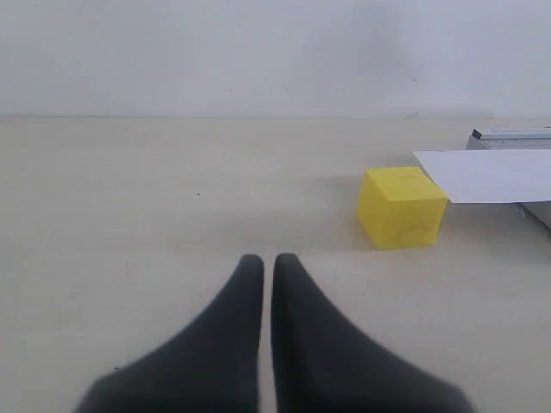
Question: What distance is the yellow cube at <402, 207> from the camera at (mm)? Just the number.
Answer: 389

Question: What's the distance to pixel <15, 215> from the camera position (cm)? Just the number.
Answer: 42.3

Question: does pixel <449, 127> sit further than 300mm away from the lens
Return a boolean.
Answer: true

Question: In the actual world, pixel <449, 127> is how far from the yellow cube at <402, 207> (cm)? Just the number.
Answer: 35.1

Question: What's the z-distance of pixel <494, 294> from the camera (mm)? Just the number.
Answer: 360

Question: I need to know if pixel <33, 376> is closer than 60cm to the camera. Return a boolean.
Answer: true

